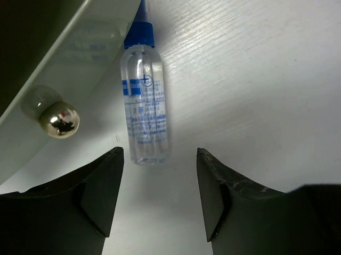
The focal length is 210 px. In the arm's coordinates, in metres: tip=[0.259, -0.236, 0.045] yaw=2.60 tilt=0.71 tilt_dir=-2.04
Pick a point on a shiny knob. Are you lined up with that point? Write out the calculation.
Shiny knob: pixel (59, 120)
Where the gripper would land if it went straight down: (162, 142)
Offset right in the image ≈ -0.057 m
Offset up in the image ≈ 0.027 m
Image right, in the arm's axes = (cos(yaw), sin(yaw)) = (cos(2.60), sin(2.60)) = (-0.857, 0.516)
Image up, in the arm's axes = (-sin(yaw), cos(yaw)) = (-0.516, -0.857)
Move = offset right · image right + offset up · image up = -0.057 · (-0.857, 0.516) + 0.027 · (-0.516, -0.857) = (0.035, -0.053) m
Goal = tip + move = (0.259, -0.236) + (0.035, -0.053) = (0.294, -0.289) m
Length of the move = √(0.035² + (-0.053)²) = 0.064 m
Lined up (within 0.02 m)? 0.064 ≥ 0.02, so no
